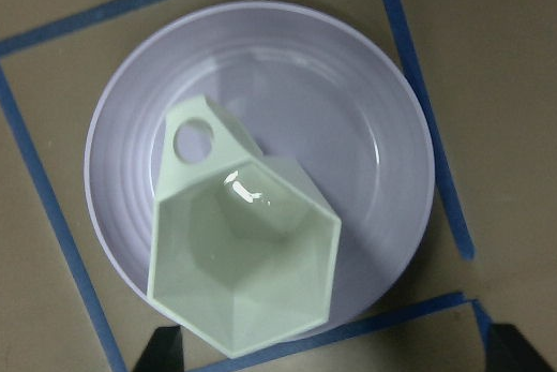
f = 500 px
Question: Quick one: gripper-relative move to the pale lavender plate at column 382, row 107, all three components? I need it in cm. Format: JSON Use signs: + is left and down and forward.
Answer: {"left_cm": -3.6, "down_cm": -7.0, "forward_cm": 13.5}

